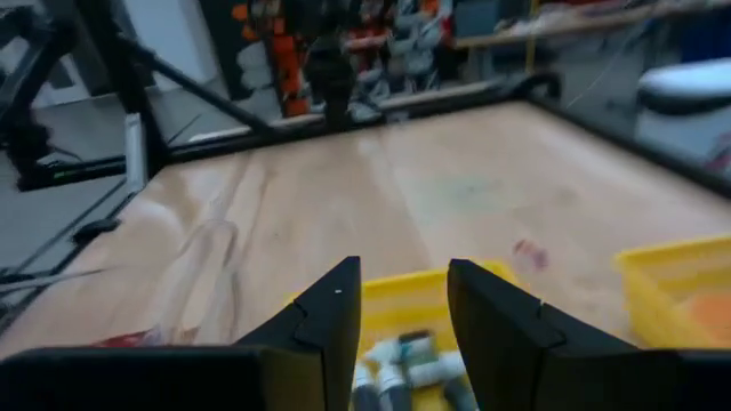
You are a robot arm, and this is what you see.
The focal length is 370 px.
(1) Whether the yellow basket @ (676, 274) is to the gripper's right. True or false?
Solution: True.
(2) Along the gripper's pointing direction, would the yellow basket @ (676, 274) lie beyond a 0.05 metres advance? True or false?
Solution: True.
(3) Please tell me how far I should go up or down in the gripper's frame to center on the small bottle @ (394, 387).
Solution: Down 0.127 metres.
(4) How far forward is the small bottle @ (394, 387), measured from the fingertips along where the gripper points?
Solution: 0.077 metres.
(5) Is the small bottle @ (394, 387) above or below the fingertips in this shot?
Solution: Below.
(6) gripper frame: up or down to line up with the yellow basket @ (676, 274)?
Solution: Down.
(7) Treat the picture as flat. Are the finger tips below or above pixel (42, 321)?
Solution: Above.
